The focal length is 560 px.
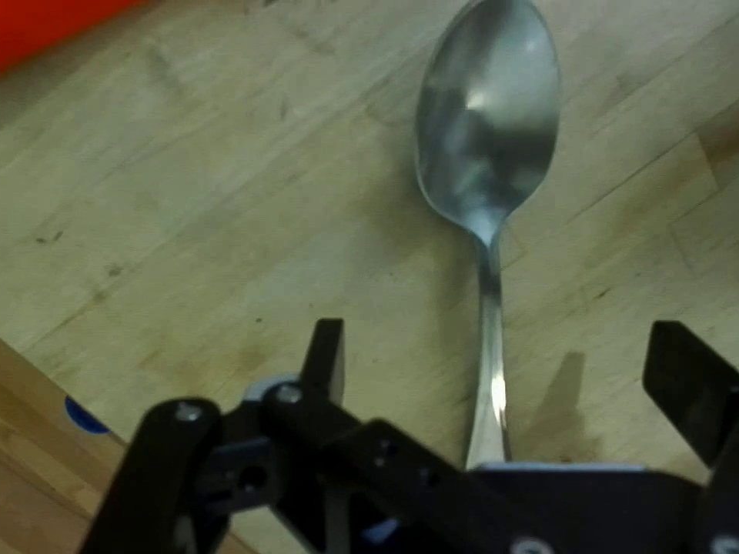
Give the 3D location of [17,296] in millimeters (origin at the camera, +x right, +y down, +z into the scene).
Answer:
(-99, 6, 162)

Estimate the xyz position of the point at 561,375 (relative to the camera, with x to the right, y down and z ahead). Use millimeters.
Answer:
(69, 35, 200)

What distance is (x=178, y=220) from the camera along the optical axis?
161 millimetres

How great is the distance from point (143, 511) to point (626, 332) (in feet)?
0.554

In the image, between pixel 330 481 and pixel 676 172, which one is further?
pixel 676 172

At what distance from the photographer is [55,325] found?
16.7 cm

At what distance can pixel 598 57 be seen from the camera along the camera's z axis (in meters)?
0.162

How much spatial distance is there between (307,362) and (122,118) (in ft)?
0.267

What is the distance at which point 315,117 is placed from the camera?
15.7 centimetres

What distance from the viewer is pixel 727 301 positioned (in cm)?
19.9

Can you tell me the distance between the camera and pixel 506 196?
0.159 m

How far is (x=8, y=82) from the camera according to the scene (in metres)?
0.143

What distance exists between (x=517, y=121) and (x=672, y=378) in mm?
78

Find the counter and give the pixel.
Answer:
(198,254)

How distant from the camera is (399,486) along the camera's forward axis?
0.270 ft

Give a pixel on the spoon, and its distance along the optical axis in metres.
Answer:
(483, 195), 0.158 metres

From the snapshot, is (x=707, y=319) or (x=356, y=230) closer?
(x=356, y=230)

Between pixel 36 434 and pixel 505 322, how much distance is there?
124.6 cm

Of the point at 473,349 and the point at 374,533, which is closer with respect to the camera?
the point at 374,533
